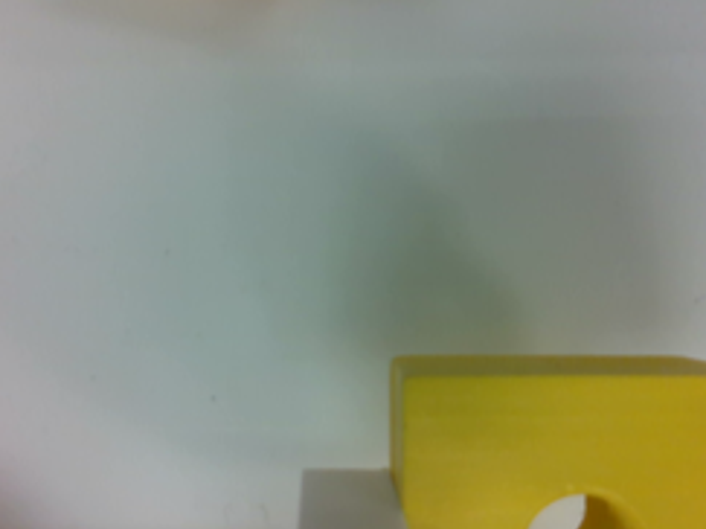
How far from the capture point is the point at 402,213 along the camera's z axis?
0.189 meters

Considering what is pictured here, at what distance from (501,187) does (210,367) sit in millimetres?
72

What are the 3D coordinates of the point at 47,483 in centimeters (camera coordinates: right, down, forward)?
(-6.4, 4.6, 18.7)

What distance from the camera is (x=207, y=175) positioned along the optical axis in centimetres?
18.7

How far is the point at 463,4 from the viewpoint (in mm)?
189

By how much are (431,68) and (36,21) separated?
83mm

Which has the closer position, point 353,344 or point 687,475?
point 687,475

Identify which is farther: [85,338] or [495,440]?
[85,338]

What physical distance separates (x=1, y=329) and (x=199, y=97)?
2.50 inches

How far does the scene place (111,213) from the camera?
186mm

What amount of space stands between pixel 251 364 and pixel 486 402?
0.263ft

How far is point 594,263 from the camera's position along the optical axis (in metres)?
0.190

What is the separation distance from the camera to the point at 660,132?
0.190 m

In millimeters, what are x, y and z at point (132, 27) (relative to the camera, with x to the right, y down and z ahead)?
(-46, -49, 186)

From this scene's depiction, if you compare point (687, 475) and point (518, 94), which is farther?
point (518, 94)

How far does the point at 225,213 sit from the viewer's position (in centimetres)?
18.7

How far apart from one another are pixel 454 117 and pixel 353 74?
0.077ft

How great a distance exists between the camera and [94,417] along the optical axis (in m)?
0.187

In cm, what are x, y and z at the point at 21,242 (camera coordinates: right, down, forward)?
(-6.9, -0.5, 18.6)

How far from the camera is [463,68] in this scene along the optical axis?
18.9 centimetres

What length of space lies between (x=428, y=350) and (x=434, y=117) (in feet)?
0.162
